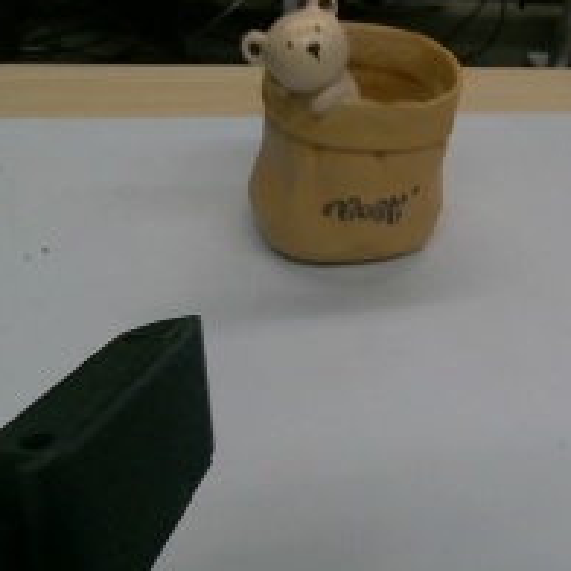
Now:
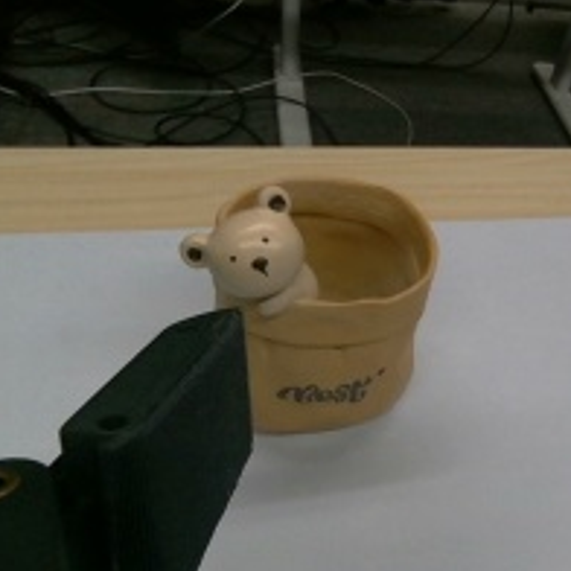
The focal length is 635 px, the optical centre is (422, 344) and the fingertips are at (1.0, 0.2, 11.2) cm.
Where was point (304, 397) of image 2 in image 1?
[347, 212]
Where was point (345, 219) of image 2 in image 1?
[375, 69]
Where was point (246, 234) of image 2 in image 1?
[299, 27]
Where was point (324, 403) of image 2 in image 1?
[365, 222]
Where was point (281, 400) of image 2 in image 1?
[326, 218]
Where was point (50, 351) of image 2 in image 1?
[109, 203]
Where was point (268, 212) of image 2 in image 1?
[318, 10]
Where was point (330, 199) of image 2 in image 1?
[363, 46]
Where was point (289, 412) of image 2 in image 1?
[332, 232]
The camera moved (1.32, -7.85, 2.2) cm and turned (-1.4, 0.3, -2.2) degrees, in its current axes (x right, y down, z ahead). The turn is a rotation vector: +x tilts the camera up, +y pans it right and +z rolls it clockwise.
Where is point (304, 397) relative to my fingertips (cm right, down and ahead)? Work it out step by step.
Same point in image 1: (347, 212)
Lens distortion: small
Without the rotation = (347, 212) rotated by (1.4, -0.3, 2.2) degrees = (349, 193)
Disparity in y = 193 - 397 = -204 px
Pixels from centre = 193 - 344 = -151 px
Depth = (focal length * move down - pixels from centre * move ahead) / disparity = (635 * (-7.85) - (-151) * 2.2) / (-204) = (-4984.75 - (-332.2)) / (-204) = -4652.55 / (-204) = 22.8 cm
Right of the camera = (x - centre x) * depth / focal length = (304 - 422) * 22.8 / 635 = -4.2 cm
Down from the camera = (y - centre y) * depth / focal length = (397 - 344) * 22.8 / 635 = 1.9 cm
From the fingertips = (right, down, depth) - fingertips = (-4.2, 1.9, 22.8) - (1.0, 0.2, 11.2) = (-5.2, 1.7, 11.6) cm
If I closed now, would that point be between the fingertips? no
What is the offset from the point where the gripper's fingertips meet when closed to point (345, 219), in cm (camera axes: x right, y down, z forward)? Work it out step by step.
Same point in image 1: (375, 69)
Lens distortion: small
Without the rotation = (375, 69) rotated by (1.4, -0.3, 2.2) degrees = (382, 49)
Disparity in y = 49 - 219 = -170 px
Pixels from centre = 49 - 344 = -295 px
Depth = (focal length * move down - pixels from centre * move ahead) / disparity = (635 * (-7.85) - (-295) * 2.2) / (-170) = (-4984.75 - (-649)) / (-170) = -4335.75 / (-170) = 25.5 cm
Right of the camera = (x - centre x) * depth / focal length = (345 - 422) * 25.5 / 635 = -3.1 cm
Down from the camera = (y - centre y) * depth / focal length = (219 - 344) * 25.5 / 635 = -5.0 cm
From the fingertips = (right, down, depth) - fingertips = (-3.1, -5.0, 25.5) - (1.0, 0.2, 11.2) = (-4.1, -5.2, 14.3) cm
If I closed now, would that point be between the fingertips? no
